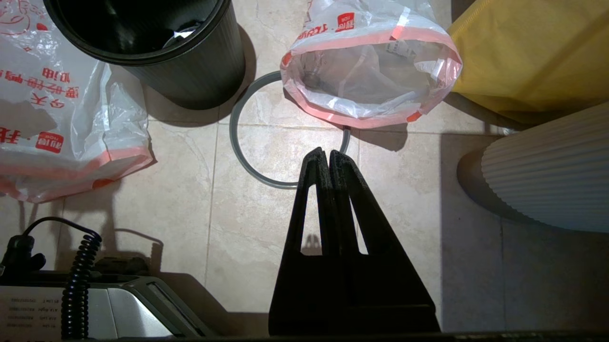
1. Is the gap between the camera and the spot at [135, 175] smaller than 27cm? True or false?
False.
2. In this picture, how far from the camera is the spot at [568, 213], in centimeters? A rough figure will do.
Roughly 44cm.
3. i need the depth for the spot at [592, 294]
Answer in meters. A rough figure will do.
Roughly 0.64m.
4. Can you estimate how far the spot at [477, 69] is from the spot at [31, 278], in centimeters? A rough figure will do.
Roughly 76cm.
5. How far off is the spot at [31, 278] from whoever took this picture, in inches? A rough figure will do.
Roughly 16in.
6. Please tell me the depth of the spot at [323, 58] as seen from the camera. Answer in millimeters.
Roughly 568mm.
